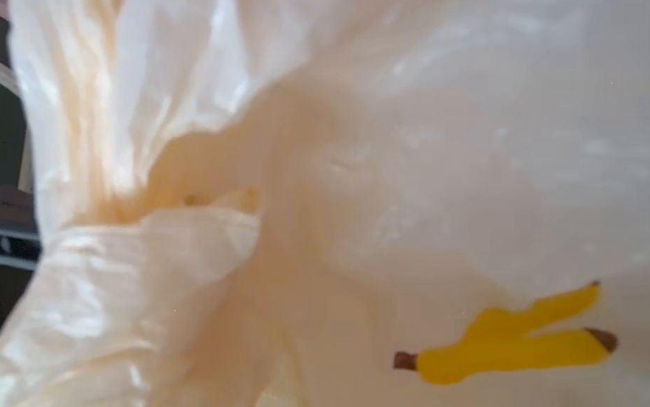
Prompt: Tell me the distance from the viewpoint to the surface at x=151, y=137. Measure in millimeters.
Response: It's 56 mm away.

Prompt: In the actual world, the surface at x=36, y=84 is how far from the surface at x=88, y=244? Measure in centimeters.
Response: Looks like 2.0 cm.

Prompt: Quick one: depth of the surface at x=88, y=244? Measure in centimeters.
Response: Roughly 5.4 cm from the viewpoint.

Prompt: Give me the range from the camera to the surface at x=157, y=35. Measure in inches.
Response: 2.1 in.

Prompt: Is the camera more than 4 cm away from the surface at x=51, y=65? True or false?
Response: true

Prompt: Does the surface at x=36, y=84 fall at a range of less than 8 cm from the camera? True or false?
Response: true

